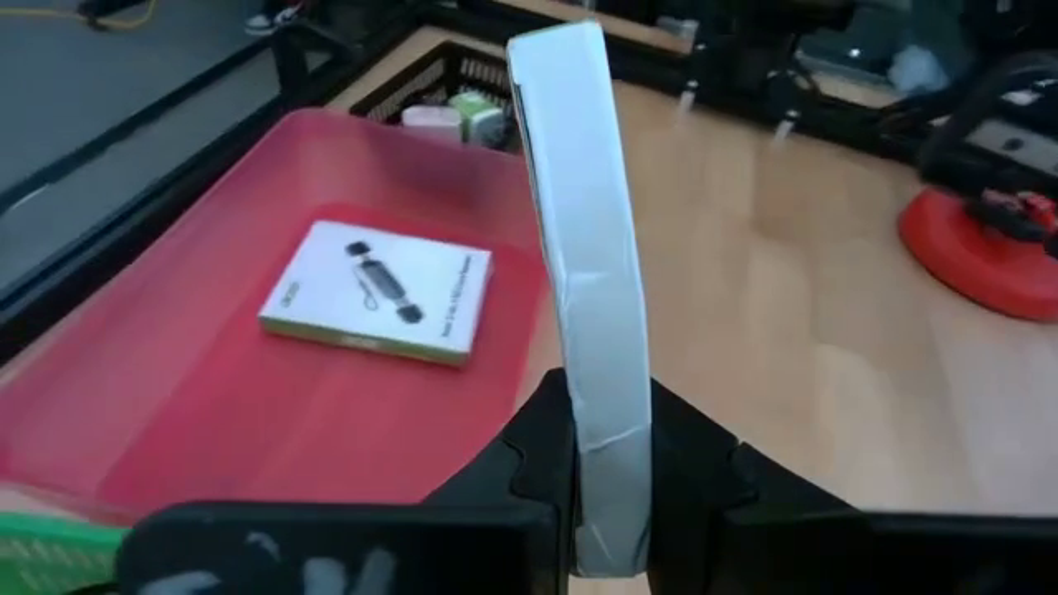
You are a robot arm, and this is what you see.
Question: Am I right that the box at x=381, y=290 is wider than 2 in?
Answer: yes

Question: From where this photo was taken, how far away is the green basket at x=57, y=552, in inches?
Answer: 7.3 in

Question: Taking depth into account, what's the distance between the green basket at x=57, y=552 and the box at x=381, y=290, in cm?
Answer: 18.1 cm

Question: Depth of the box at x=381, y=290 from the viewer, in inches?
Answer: 12.6 in

